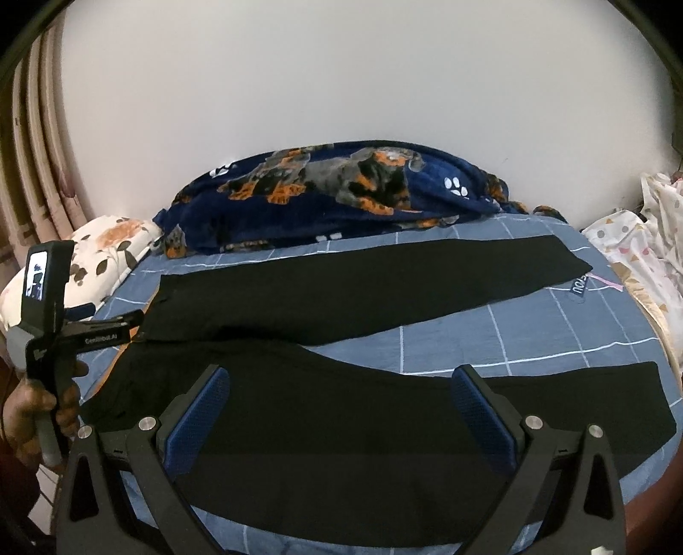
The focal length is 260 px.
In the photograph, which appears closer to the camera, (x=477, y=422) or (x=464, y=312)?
(x=477, y=422)

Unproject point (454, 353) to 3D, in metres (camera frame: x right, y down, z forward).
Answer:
(0.131, 0.073, 0.277)

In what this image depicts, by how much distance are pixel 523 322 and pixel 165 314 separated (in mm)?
544

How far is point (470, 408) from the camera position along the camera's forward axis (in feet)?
0.287

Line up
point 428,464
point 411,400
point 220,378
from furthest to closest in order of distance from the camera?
point 411,400 → point 428,464 → point 220,378

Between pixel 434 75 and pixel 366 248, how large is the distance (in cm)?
46.0

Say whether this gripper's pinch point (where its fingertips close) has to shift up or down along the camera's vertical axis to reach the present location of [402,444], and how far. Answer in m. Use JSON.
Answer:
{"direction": "down", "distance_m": 0.104}

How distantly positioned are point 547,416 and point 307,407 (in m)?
0.257

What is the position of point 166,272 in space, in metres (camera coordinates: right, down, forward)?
(-0.410, -0.041, 0.518)

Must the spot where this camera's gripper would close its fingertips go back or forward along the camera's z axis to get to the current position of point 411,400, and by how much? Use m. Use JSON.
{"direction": "forward", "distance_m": 0.111}

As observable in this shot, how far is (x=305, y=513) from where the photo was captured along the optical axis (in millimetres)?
159

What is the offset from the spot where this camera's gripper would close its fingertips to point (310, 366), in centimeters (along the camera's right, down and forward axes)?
(-3.6, 5.0, 15.8)

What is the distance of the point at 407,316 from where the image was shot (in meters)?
0.330

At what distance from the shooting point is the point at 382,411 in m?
0.237

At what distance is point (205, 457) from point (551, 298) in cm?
49.9

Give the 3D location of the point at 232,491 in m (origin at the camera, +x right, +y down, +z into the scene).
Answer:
(-0.100, 0.186, 0.175)

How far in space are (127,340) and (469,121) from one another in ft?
2.468

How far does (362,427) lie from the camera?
225 mm

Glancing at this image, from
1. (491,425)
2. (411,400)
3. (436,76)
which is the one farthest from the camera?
(436,76)

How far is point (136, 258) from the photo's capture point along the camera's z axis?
1.928 ft

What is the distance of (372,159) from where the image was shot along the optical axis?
1.571 feet

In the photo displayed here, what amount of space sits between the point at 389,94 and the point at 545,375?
2.028 ft

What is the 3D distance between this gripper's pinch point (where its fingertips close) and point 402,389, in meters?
0.153

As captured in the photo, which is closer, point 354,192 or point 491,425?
point 491,425

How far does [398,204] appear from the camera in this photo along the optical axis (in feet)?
1.542

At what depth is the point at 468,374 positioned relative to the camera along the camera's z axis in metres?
0.097

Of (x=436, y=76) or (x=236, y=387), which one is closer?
(x=236, y=387)
